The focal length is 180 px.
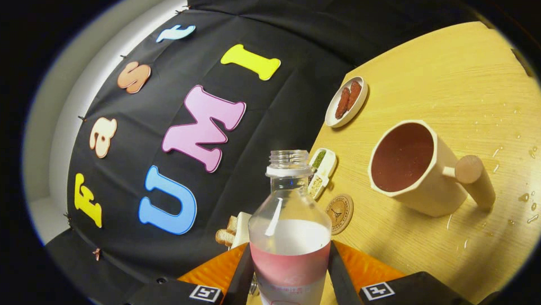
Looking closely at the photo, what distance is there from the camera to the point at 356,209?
30.4cm

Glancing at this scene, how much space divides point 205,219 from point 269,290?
693mm

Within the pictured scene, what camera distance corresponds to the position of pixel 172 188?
2.310 feet

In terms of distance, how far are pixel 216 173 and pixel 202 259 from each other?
466 mm

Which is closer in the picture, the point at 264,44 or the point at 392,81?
the point at 392,81

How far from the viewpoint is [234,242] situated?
386mm

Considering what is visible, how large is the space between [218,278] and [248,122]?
74.1cm

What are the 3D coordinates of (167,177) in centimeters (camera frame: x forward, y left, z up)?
(70.7, 45.4, -11.1)

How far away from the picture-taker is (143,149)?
27.80 inches

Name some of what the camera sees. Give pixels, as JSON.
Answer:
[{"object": "oval dish", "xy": [346, 101]}, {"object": "table", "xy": [451, 88]}, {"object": "cup", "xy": [418, 167]}]

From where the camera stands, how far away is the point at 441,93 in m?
0.22

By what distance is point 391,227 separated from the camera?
0.684 ft

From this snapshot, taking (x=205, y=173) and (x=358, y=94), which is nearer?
(x=358, y=94)

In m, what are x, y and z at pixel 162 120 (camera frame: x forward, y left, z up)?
(0.735, 0.499, 0.176)

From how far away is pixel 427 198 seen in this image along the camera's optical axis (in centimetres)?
11.8

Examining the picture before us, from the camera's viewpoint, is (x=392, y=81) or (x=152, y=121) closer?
(x=392, y=81)

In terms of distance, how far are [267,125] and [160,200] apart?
0.61 metres

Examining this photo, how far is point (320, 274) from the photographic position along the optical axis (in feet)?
0.34
